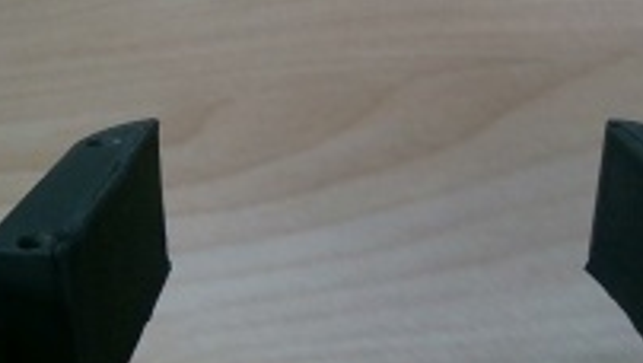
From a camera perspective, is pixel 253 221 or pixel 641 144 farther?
pixel 253 221

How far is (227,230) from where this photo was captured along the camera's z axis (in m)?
0.182

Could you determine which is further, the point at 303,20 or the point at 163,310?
the point at 303,20

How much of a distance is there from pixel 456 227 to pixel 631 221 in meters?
0.071

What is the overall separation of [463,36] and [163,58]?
96 millimetres

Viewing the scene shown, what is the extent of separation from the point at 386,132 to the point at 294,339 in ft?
0.187

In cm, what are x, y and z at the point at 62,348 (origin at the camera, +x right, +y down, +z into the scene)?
(-2.6, 1.7, 7.2)

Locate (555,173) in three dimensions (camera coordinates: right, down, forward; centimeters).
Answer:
(5.4, -0.2, 16.0)

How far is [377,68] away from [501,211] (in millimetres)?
55

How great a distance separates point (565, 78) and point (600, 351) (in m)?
0.067

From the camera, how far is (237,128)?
0.197m

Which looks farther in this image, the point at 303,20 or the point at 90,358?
the point at 303,20

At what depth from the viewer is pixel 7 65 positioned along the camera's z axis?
24.6 cm

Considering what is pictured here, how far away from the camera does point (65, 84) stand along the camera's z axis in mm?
231

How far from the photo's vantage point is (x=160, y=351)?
17.2 cm

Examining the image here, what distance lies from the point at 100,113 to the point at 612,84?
0.150m

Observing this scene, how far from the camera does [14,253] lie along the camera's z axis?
6.8 centimetres

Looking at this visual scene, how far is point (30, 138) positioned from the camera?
22.3cm

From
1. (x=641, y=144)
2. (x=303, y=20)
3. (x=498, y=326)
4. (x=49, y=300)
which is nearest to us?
(x=49, y=300)

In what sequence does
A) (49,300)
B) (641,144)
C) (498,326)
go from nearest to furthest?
(49,300), (641,144), (498,326)

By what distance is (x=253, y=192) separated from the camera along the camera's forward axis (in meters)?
0.184

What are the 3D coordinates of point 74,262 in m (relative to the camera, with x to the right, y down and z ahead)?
(-0.025, 0.008, 0.071)

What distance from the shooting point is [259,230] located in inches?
7.02
